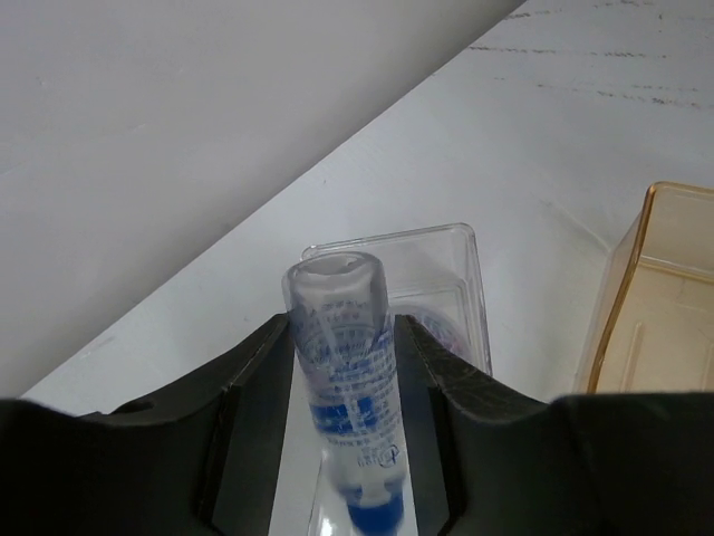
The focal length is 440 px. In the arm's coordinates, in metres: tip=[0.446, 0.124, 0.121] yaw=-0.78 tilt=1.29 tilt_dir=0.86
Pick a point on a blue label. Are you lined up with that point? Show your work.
Blue label: pixel (340, 380)
Where the gripper would land if lowered straight down: (342, 321)
Gap right in the image ≈ 0.001 m
Gap up in the image ≈ -0.021 m
Image right, in the arm's axes = (cos(yaw), sin(yaw)) = (cos(-0.78), sin(-0.78)) = (0.711, -0.703)
Image up, in the arm's axes = (-sin(yaw), cos(yaw)) = (0.703, 0.711)
Move = gap right × image right + gap up × image up = 0.001 × (0.711, -0.703) + (-0.021) × (0.703, 0.711) = (-0.014, -0.016) m
Target = tip + move = (0.446, 0.124) + (-0.014, -0.016) = (0.432, 0.108) m
Distance to move = √((-0.014)² + (-0.016)²) = 0.021 m
Lined up (within 0.02 m)? 0.021 ≥ 0.02, so no
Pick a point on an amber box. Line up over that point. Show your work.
Amber box: pixel (658, 290)
Where the gripper would land if lowered straight down: (342, 321)
Gap right in the image ≈ 0.140 m
Gap up in the image ≈ 0.033 m
Image right, in the arm's axes = (cos(yaw), sin(yaw)) = (cos(-0.78), sin(-0.78)) = (0.711, -0.703)
Image up, in the arm's axes = (-sin(yaw), cos(yaw)) = (0.703, 0.711)
Move = gap right × image right + gap up × image up = 0.140 × (0.711, -0.703) + 0.033 × (0.703, 0.711) = (0.123, -0.075) m
Target = tip + move = (0.446, 0.124) + (0.123, -0.075) = (0.569, 0.049) m
Distance to move = √(0.123² + (-0.075)²) = 0.144 m
Already lined up (within 0.02 m)? 0.144 ≥ 0.02, so no
